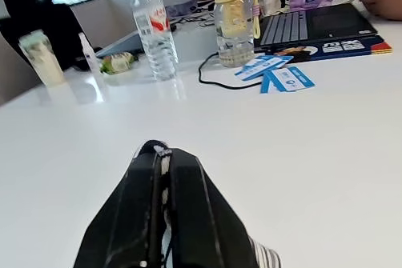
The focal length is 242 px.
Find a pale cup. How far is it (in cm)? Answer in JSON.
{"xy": [42, 56], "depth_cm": 78.9}
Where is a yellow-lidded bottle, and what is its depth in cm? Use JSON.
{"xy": [233, 15], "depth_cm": 51.3}
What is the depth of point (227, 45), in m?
0.549
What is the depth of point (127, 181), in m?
0.074
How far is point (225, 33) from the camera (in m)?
0.539
